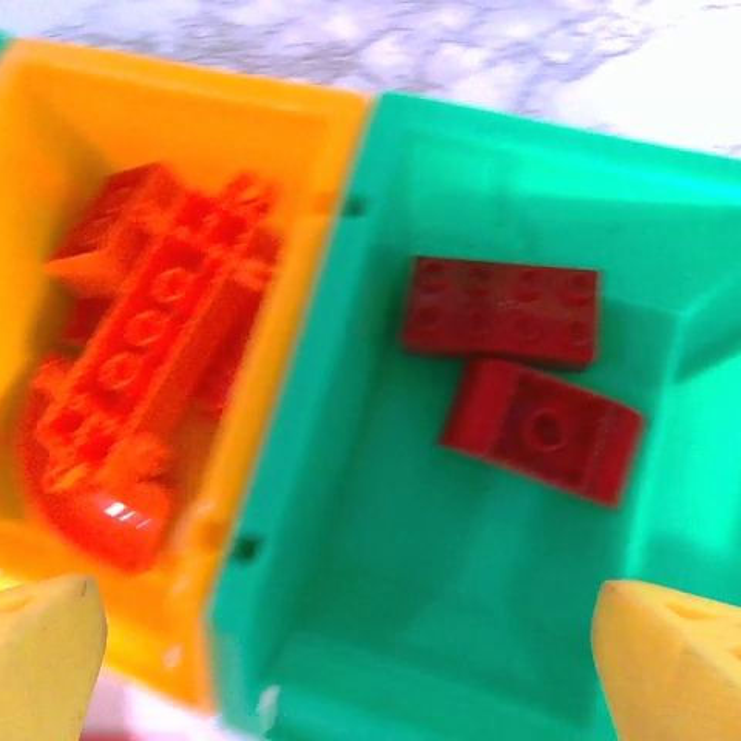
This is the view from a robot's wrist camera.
Prompt: What side-to-side motion aligns the claw with the yellow-orange bin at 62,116?
Response: 9.6 centimetres to the left

Prompt: For the yellow-orange bin, give the up-or-down offset from the gripper's boresight in the wrist image.
Response: 6.6 centimetres up

Prompt: Which way and how far, horizontally and vertically, to line the fingers up with the red lego at 471,307?
Response: 4.1 centimetres to the right / 0.7 centimetres up

Prompt: Is the gripper going to be short of the yellow-orange bin even after moving 30 centimetres in the direction it points? Reply YES or NO.
Response: NO

